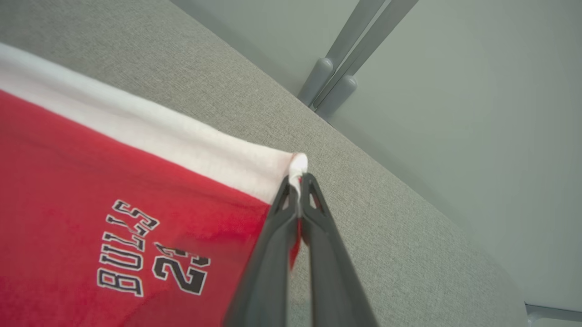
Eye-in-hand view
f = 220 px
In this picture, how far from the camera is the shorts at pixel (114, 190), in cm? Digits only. 14.9
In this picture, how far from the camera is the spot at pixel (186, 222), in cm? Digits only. 15.8
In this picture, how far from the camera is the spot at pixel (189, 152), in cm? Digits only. 17.3
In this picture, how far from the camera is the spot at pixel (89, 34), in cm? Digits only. 19.8
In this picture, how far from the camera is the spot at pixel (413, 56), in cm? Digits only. 40.4
